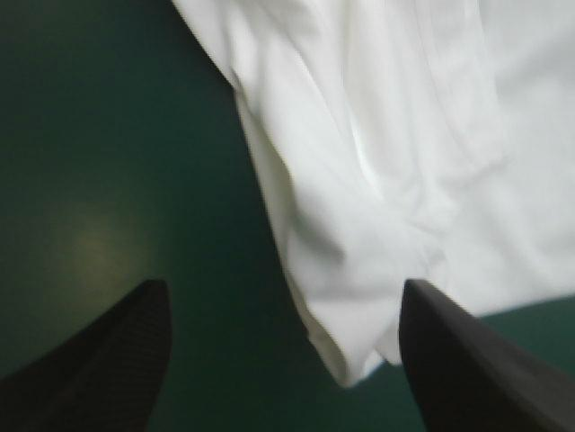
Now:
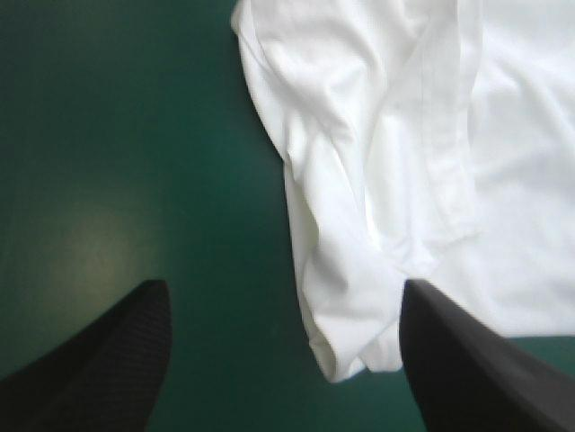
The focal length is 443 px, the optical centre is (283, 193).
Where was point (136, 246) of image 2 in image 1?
[62, 233]
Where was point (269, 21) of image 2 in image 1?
out of view
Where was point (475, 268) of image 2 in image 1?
[508, 207]
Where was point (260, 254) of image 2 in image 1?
[226, 224]
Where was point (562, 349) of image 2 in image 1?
out of view
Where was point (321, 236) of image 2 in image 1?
[297, 187]
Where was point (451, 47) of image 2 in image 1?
out of view
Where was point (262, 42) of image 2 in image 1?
out of view
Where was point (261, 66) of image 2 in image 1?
out of view
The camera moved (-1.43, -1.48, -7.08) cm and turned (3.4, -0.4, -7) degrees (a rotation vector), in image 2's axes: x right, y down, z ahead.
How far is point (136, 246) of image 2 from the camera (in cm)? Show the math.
Match in image 1: (62, 233)
Lens distortion: small
With the camera's turn undone = (62, 233) rotated by (-3.4, 0.4, 7) degrees = (60, 232)
Parallax in x = 60 − 136 = -76 px
Pixels from centre = 60 − 283 = -223 px
Depth = (focal length × move right − pixels from centre × move ahead) ÷ parallax = (443 × (-1.43) − (-223) × (-7.08)) ÷ (-76) = (-633.49 − 1578.84) ÷ (-76) = -2212.33 ÷ (-76) = 29.1 cm
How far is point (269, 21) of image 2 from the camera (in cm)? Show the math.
Match in image 1: out of view, so can't triangulate
Estimated depth ≈ 28.5 cm
